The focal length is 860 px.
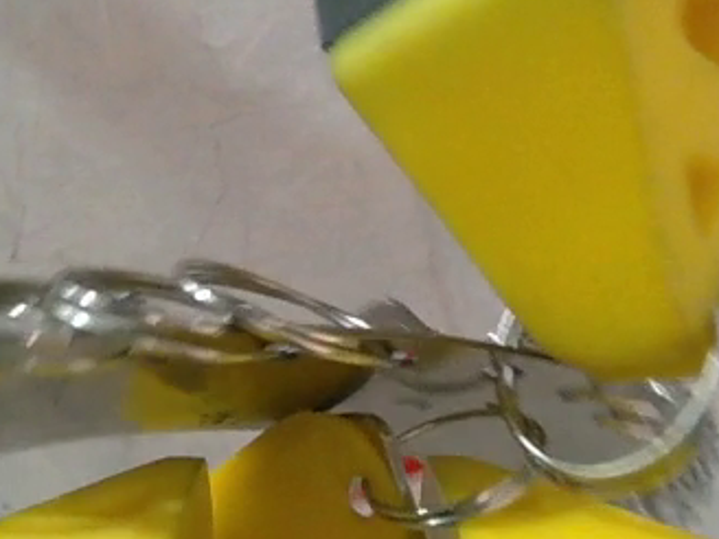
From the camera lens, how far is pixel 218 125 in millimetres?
391

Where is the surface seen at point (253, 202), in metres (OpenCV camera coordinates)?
(-0.048, -0.030, 0.384)

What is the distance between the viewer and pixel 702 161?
2.63 inches

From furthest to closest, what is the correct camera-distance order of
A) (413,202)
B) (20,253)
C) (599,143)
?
(413,202), (20,253), (599,143)

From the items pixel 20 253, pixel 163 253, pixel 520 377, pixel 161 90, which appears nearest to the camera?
pixel 520 377

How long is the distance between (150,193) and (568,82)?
1.009 ft

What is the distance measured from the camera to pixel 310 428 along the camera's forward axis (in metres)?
0.096

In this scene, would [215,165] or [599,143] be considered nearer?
[599,143]

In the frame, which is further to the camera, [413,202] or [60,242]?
[413,202]

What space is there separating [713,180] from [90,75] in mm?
335

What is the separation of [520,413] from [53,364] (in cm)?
4.5

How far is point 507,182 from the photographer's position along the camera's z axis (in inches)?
2.80

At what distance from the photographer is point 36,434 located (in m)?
0.085

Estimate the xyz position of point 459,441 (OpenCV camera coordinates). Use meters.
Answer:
(0.011, 0.018, 0.096)

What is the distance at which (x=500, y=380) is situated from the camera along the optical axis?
0.286ft

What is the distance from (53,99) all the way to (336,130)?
0.148 meters

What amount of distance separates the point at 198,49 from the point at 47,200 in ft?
0.401

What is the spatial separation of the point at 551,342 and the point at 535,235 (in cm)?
1.1

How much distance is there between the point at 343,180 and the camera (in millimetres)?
425

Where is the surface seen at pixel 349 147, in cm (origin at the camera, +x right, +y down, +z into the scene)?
(-0.5, -6.3, 43.8)

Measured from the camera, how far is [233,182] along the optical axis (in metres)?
0.382

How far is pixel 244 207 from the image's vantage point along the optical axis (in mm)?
380

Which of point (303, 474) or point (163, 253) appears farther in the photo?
point (163, 253)
